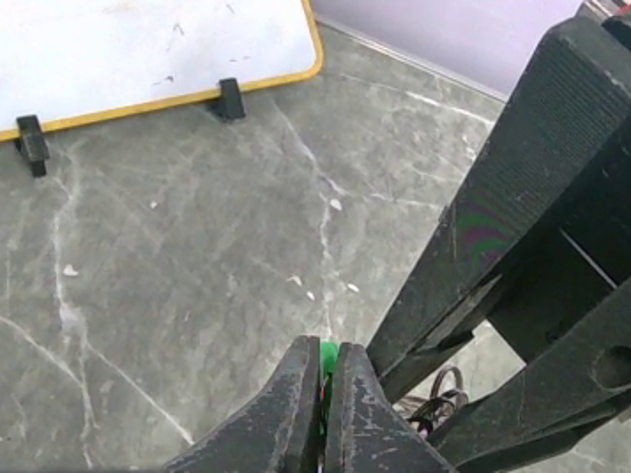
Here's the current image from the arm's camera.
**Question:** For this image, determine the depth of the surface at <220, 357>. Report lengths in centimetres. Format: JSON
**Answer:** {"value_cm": 43.8}

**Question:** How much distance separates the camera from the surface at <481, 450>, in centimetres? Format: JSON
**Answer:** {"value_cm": 14.1}

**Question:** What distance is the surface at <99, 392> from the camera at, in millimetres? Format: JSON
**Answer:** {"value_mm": 412}

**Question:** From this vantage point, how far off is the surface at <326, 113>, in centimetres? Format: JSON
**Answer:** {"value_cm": 59.0}

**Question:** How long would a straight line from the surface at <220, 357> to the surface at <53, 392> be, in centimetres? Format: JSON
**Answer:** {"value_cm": 9.8}

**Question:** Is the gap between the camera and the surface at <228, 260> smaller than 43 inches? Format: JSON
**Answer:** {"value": true}

